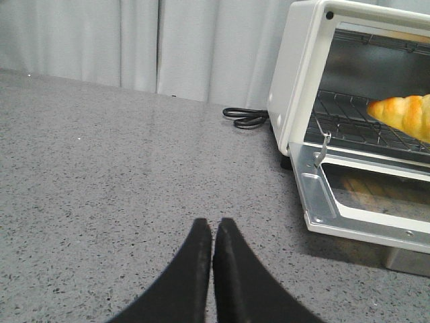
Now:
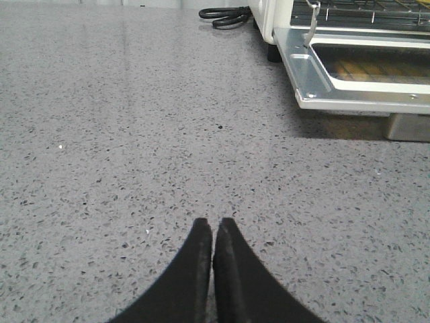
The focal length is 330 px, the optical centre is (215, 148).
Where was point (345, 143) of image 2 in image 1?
[346, 267]
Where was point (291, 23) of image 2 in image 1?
[304, 140]
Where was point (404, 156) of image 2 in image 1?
[400, 288]
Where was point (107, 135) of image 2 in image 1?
[133, 228]
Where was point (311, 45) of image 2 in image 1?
[321, 164]
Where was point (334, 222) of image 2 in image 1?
out of view
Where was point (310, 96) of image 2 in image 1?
[317, 221]
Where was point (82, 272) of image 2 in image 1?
out of view
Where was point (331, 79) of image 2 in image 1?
[337, 203]
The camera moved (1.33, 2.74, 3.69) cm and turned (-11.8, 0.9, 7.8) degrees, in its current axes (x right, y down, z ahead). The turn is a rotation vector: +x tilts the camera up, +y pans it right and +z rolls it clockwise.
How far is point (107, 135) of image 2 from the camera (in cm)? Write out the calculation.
In image 1: (133, 228)
Lens distortion: small
With the camera's turn undone = (133, 228) rotated by (11.8, -0.9, -7.8) degrees = (137, 169)
Disparity in y = 169 − 135 = 34 px
Pixels from centre = 169 − 148 = 21 px
Depth = (focal length × move down − pixels from centre × move ahead) / disparity = (330 × 2.74 − 21 × 3.69) / 34 = (904.2 − 77.49) / 34 = 826.71 / 34 = 24.3 cm
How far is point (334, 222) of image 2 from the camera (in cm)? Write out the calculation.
In image 1: out of view, so can't triangulate
Depth ≈ 18.4 cm
